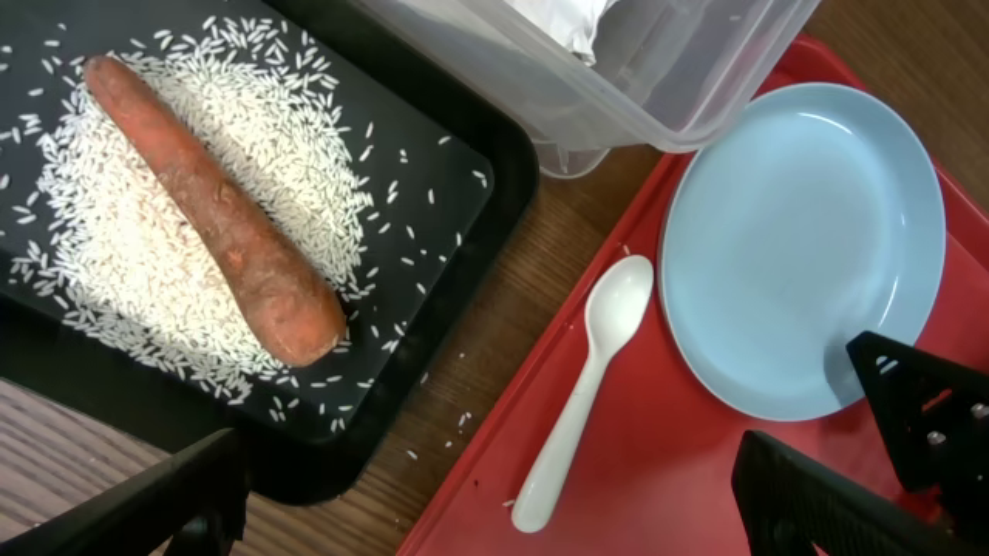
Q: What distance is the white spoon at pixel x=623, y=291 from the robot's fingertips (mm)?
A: 181 mm
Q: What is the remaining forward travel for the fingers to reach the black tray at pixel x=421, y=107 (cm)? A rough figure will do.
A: 18 cm
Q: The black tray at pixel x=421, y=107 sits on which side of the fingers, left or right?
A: left
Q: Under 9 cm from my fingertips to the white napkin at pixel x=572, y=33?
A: no
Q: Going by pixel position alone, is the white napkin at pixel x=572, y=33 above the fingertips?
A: yes
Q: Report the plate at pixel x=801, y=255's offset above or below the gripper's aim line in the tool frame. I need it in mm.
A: 44 mm down
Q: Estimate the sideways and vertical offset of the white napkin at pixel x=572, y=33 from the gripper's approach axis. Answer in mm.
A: 34 mm to the right, 73 mm up
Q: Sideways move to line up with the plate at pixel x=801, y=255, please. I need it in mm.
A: 180 mm to the right
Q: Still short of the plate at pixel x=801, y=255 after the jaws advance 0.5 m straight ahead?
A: no
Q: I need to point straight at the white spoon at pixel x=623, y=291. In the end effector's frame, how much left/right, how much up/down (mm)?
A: 67 mm to the right, 48 mm down
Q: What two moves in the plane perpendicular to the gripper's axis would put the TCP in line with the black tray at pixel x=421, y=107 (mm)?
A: 35 mm to the left, 41 mm up
